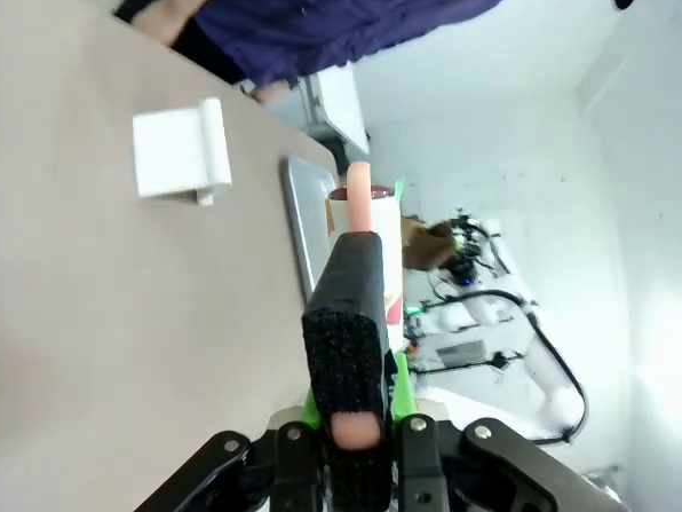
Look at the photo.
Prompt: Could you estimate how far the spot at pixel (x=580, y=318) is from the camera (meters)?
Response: 3.562 meters

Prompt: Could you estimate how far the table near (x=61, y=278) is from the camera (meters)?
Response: 0.321 meters

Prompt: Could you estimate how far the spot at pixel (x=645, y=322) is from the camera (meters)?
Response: 2.788 meters

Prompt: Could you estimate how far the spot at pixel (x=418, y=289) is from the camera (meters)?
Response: 3.692 meters

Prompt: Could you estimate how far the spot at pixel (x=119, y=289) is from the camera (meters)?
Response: 0.393 meters

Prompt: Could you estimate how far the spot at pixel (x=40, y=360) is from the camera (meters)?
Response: 0.281 meters

